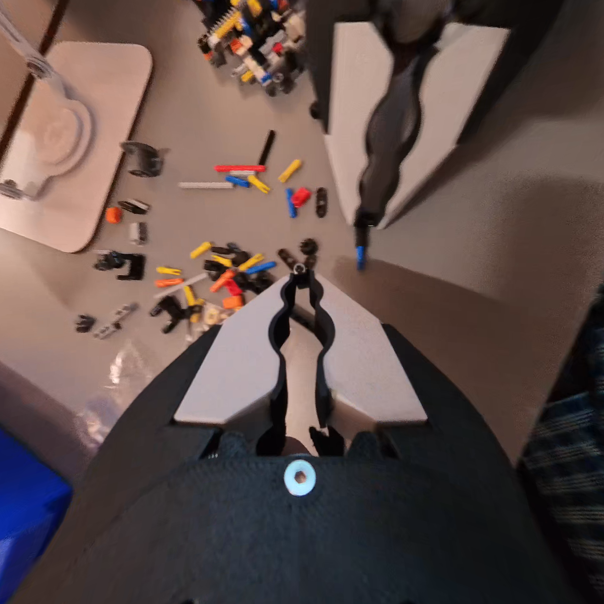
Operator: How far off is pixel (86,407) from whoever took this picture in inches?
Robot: about 9.2 inches
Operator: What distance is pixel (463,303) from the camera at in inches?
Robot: about 6.6 inches
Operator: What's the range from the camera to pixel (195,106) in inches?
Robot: about 9.5 inches
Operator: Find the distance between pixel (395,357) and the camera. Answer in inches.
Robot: about 3.2 inches
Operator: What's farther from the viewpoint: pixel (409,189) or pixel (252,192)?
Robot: pixel (252,192)
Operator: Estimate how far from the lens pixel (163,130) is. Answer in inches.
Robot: about 9.7 inches
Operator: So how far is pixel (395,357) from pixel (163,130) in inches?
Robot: about 11.8 inches
